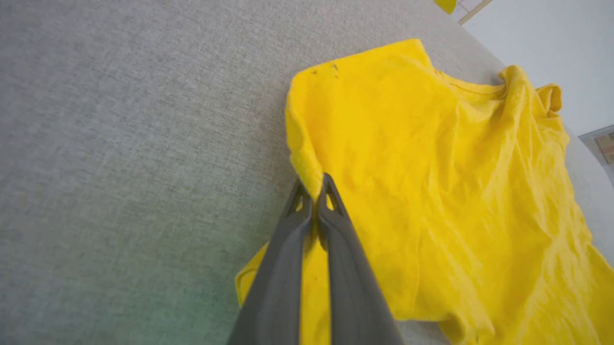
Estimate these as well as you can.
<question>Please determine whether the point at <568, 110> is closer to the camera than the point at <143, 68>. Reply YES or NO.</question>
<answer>NO</answer>
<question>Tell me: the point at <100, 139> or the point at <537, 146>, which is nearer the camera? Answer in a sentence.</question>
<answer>In the depth comparison of the point at <100, 139> and the point at <537, 146>, the closer one is the point at <100, 139>.</answer>
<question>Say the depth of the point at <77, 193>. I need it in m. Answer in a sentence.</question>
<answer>As far as I can tell, the point at <77, 193> is 0.09m from the camera.</answer>
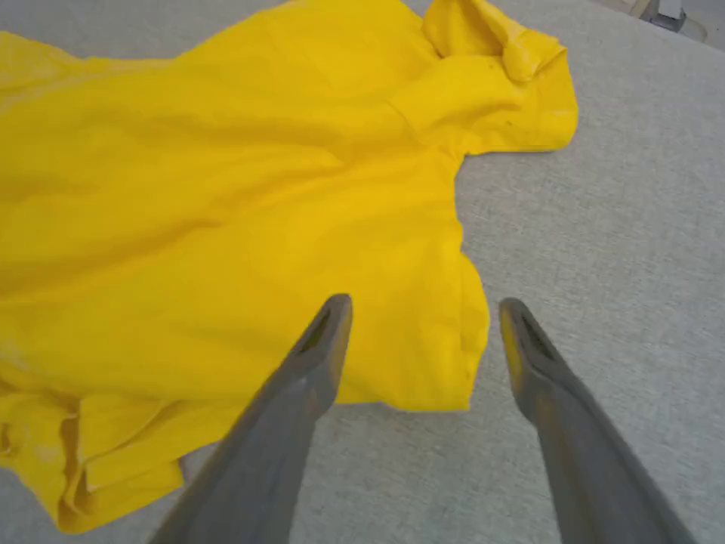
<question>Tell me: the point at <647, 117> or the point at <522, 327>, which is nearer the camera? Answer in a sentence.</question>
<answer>In the depth comparison of the point at <647, 117> and the point at <522, 327>, the closer one is the point at <522, 327>.</answer>
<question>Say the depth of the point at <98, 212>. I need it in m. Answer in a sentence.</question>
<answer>As far as I can tell, the point at <98, 212> is 0.17m from the camera.</answer>
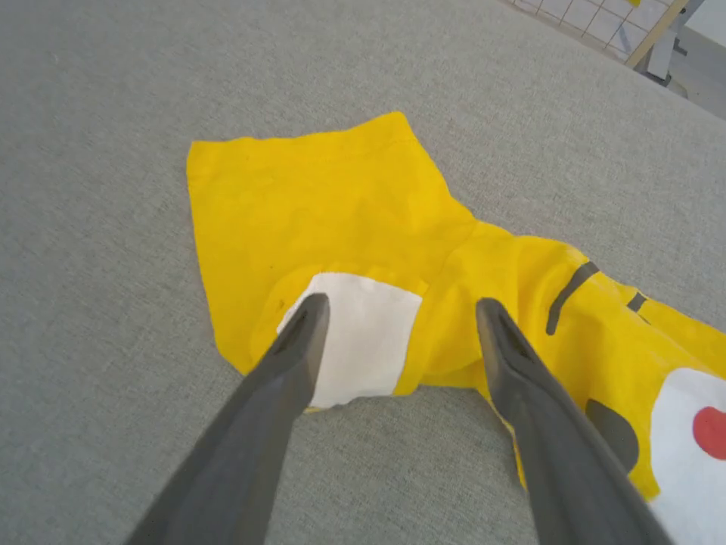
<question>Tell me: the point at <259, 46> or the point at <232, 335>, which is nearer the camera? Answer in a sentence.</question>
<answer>In the depth comparison of the point at <259, 46> and the point at <232, 335>, the closer one is the point at <232, 335>.</answer>
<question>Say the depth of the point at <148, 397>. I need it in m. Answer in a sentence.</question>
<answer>As far as I can tell, the point at <148, 397> is 0.18m from the camera.</answer>
